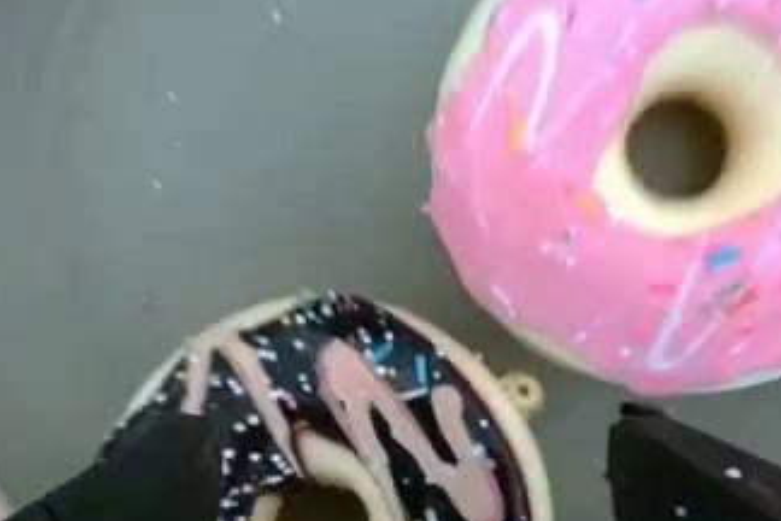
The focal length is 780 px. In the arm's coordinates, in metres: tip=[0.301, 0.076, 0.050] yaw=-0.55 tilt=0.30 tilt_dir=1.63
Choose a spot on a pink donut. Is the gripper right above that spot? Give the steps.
Pink donut: pixel (697, 129)
Going straight down, the gripper lands at: (420, 403)
Offset right in the picture ≈ 0.046 m
Offset up in the picture ≈ 0.045 m
Picture right, in the arm's axes = (cos(yaw), sin(yaw)) = (cos(-0.55), sin(-0.55)) = (0.853, -0.523)
Picture up, in the arm's axes = (-sin(yaw), cos(yaw)) = (0.523, 0.853)
Move = offset right × picture right + offset up × picture up = 0.046 × (0.853, -0.523) + 0.045 × (0.523, 0.853) = (0.063, 0.014) m
Goal = tip + move = (0.301, 0.076) + (0.063, 0.014) = (0.364, 0.090) m
Length of the move = √(0.063² + 0.014²) = 0.065 m
Lined up (within 0.02 m)? 0.065 ≥ 0.02, so no
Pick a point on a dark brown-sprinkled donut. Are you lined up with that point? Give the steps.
Dark brown-sprinkled donut: pixel (331, 512)
Going straight down, the gripper lands at: (420, 403)
Offset right in the picture ≈ -0.014 m
Offset up in the picture ≈ -0.021 m
Picture right, in the arm's axes = (cos(yaw), sin(yaw)) = (cos(-0.55), sin(-0.55)) = (0.853, -0.523)
Picture up, in the arm's axes = (-sin(yaw), cos(yaw)) = (0.523, 0.853)
Move = offset right × picture right + offset up × picture up = -0.014 × (0.853, -0.523) + (-0.021) × (0.523, 0.853) = (-0.023, -0.011) m
Goal = tip + move = (0.301, 0.076) + (-0.023, -0.011) = (0.278, 0.065) m
Length of the move = √((-0.023)² + (-0.011)²) = 0.025 m
Lined up (within 0.02 m)? 0.025 ≥ 0.02, so no
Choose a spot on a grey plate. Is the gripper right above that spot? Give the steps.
Grey plate: pixel (121, 129)
Going straight down, the gripper lands at: (420, 403)
Offset right in the picture ≈ -0.065 m
Offset up in the picture ≈ 0.047 m
Picture right, in the arm's axes = (cos(yaw), sin(yaw)) = (cos(-0.55), sin(-0.55)) = (0.853, -0.523)
Picture up, in the arm's axes = (-sin(yaw), cos(yaw)) = (0.523, 0.853)
Move = offset right × picture right + offset up × picture up = -0.065 × (0.853, -0.523) + 0.047 × (0.523, 0.853) = (-0.031, 0.074) m
Goal = tip + move = (0.301, 0.076) + (-0.031, 0.074) = (0.270, 0.150) m
Length of the move = √((-0.031)² + 0.074²) = 0.080 m
Lined up (within 0.02 m)? 0.080 ≥ 0.02, so no
